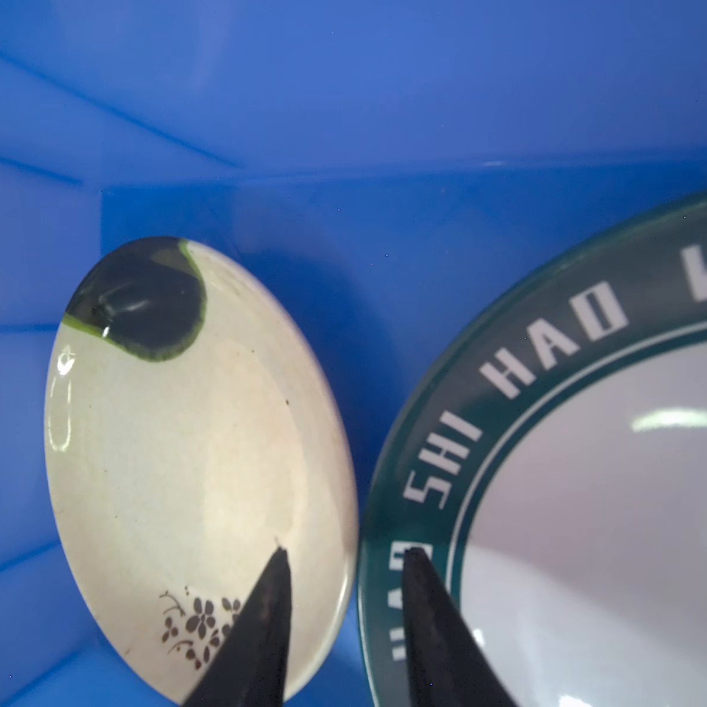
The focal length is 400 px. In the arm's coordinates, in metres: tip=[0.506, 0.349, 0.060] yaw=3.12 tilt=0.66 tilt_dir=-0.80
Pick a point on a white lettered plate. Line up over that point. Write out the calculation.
White lettered plate: at (663, 489)
Spot straight below the gripper: (355, 555)
Gap right in the picture ≈ 0.065 m
Gap up in the picture ≈ 0.021 m
Picture right, in the arm's axes = (cos(yaw), sin(yaw)) = (cos(3.12), sin(3.12)) = (-1.000, 0.022)
Picture up, in the arm's axes = (-sin(yaw), cos(yaw)) = (-0.022, -1.000)
Move = gap right · picture right + gap up · picture up = 0.065 · (-1.000, 0.022) + 0.021 · (-0.022, -1.000) = (-0.065, -0.020) m
Target = tip + move = (0.506, 0.349) + (-0.065, -0.020) = (0.441, 0.329) m
Length of the move = √((-0.065)² + (-0.020)²) = 0.068 m
Lined up before the move (within 0.02 m)? 0.068 ≥ 0.02, so no
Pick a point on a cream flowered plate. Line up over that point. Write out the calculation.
Cream flowered plate: at (180, 440)
Spot straight below the gripper: (355, 555)
Gap right in the picture ≈ -0.082 m
Gap up in the picture ≈ 0.014 m
Picture right, in the arm's axes = (cos(yaw), sin(yaw)) = (cos(3.12), sin(3.12)) = (-1.000, 0.022)
Picture up, in the arm's axes = (-sin(yaw), cos(yaw)) = (-0.022, -1.000)
Move = gap right · picture right + gap up · picture up = -0.082 · (-1.000, 0.022) + 0.014 · (-0.022, -1.000) = (0.082, -0.016) m
Target = tip + move = (0.506, 0.349) + (0.082, -0.016) = (0.588, 0.333) m
Length of the move = √(0.082² + (-0.016)²) = 0.084 m
Lined up before the move (within 0.02 m)? 0.084 ≥ 0.02, so no
